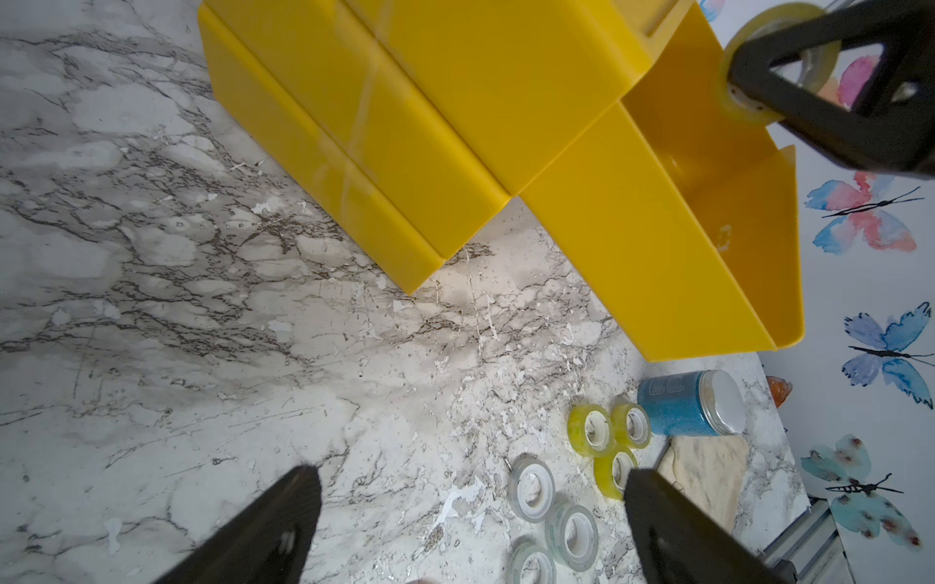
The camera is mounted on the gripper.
Q: How far is the blue tin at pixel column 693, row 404 beyond where the jaws currently end, along the gripper axis? No need to be exact.
A: 197 millimeters
Q: The gripper needs to line up with the blue tin; what side-to-side move does that take? No need to be exact.
A: 232 millimeters to the right
Q: From the fingertips, how far forward (along the gripper axis) is the yellow-green tape roll at pixel column 589, row 420? No need to be exact.
A: 193 millimeters
